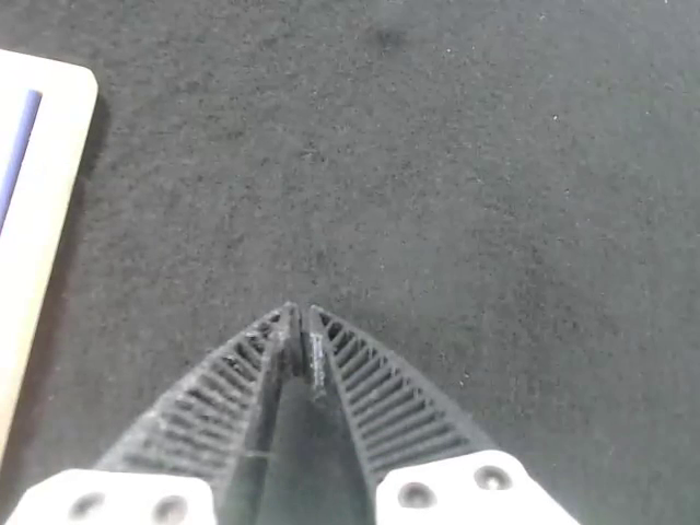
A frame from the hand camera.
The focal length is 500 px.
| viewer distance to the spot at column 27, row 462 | 12.2 cm |
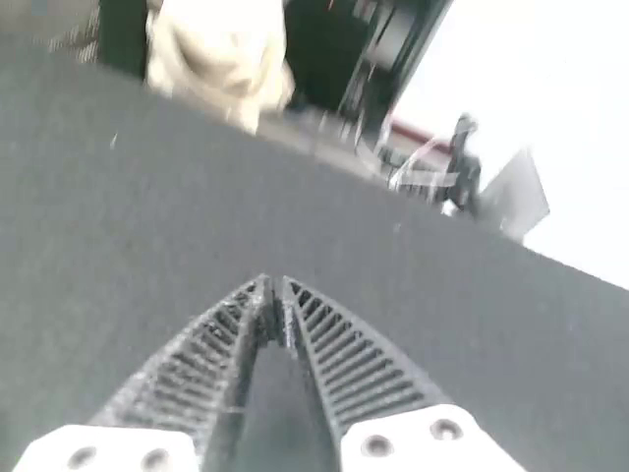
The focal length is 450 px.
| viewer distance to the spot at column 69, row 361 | 13.6 cm |
